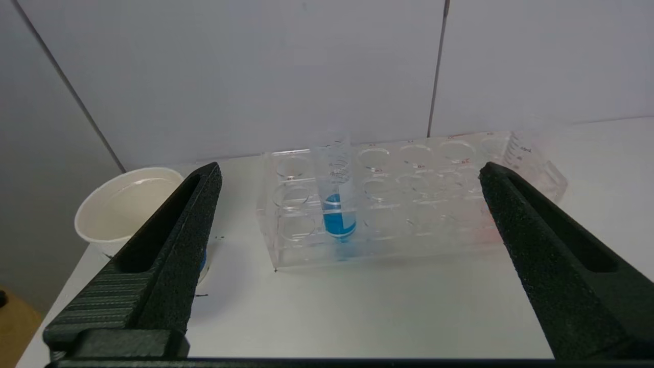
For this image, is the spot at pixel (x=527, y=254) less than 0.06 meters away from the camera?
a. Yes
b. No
b. No
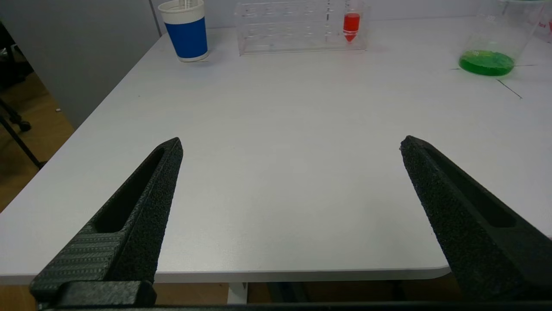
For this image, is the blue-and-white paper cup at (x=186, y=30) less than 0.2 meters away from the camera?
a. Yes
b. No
b. No
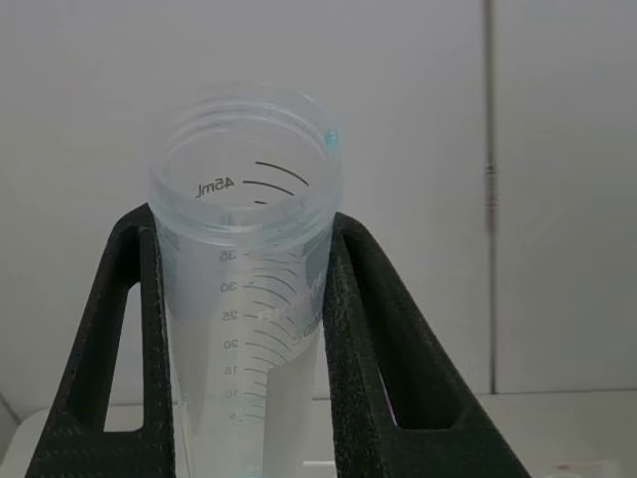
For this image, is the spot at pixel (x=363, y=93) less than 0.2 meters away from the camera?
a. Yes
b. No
b. No
